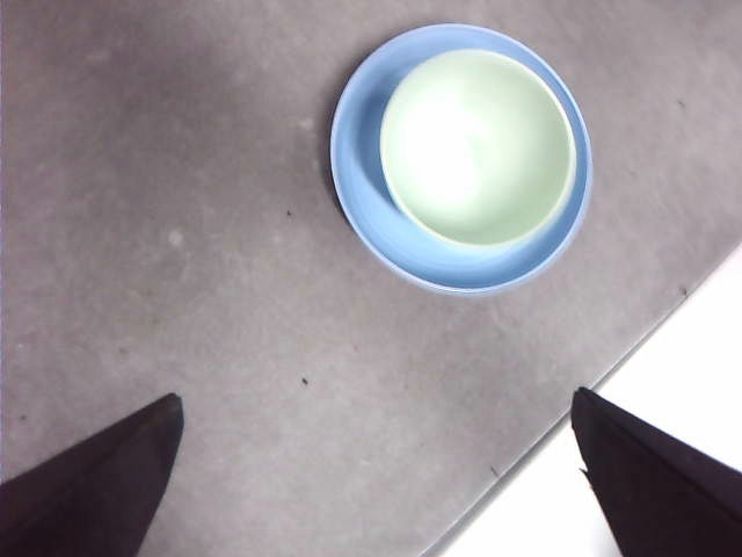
Question: The blue plate at [436, 263] on the left side of the tool?
Answer: nope

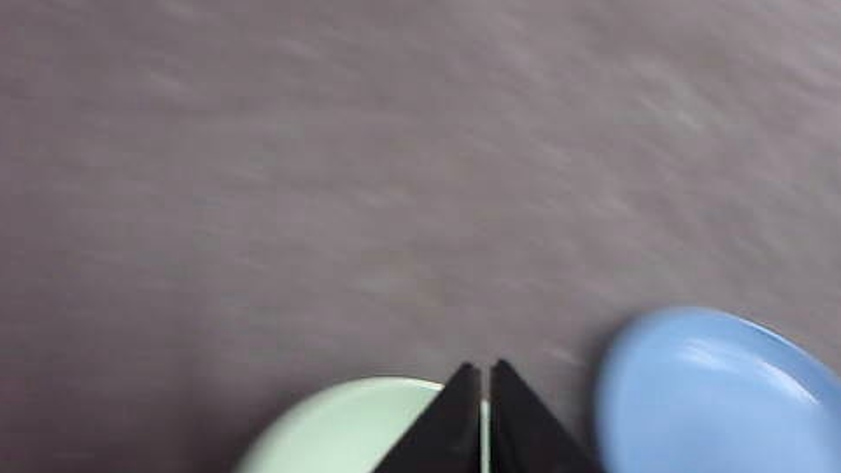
Question: The blue plate at [731, 435] on the left side of the tool?
Answer: nope

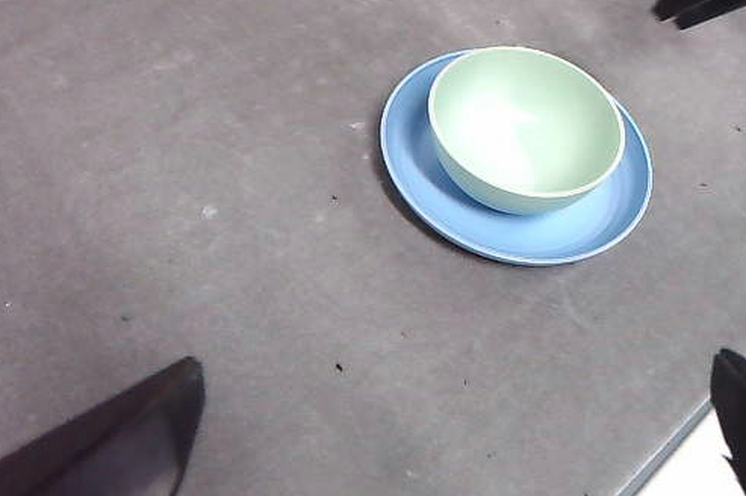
Question: The blue plate at [572, 233] on the left side of the tool?
Answer: nope

